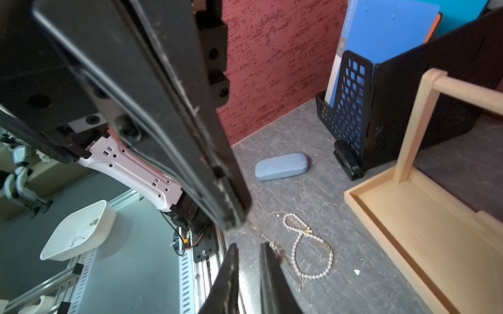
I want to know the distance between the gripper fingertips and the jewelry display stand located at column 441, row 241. It's 42.8 centimeters.
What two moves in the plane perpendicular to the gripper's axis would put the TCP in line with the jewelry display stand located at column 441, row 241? Shift 34.9 centimeters right and 18.9 centimeters down.
